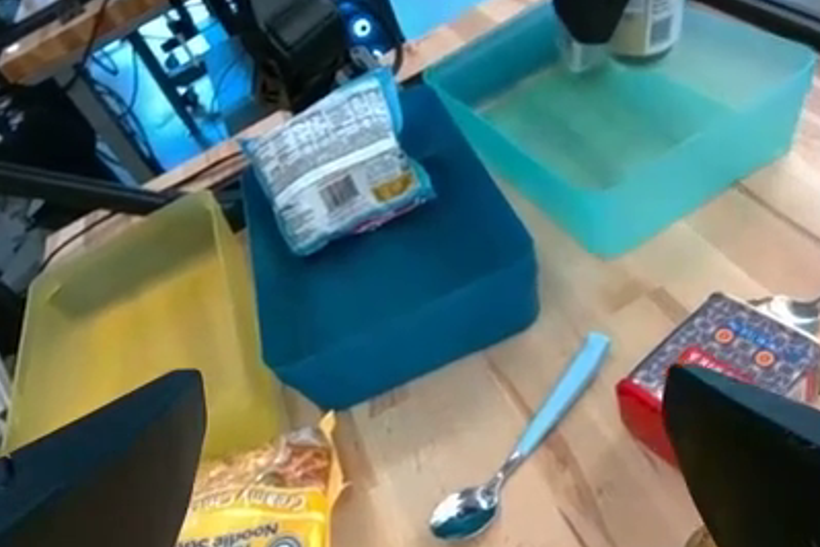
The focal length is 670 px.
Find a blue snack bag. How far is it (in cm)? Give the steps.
Position in the image: (342, 181)
Opposite edges: (269, 199), (395, 138)
Apparent size = √((395 - 269)² + (199 - 138)²) = 140 px
Real size ≈ 11.4 cm
Depth = focal length · real size / apparent size = 670 · 11.4 / 140 = 54.6 cm
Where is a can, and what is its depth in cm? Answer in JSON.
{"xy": [648, 33], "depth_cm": 49.6}
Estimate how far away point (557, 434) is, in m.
0.389
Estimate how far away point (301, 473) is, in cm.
39.2
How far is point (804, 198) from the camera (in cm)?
43.6
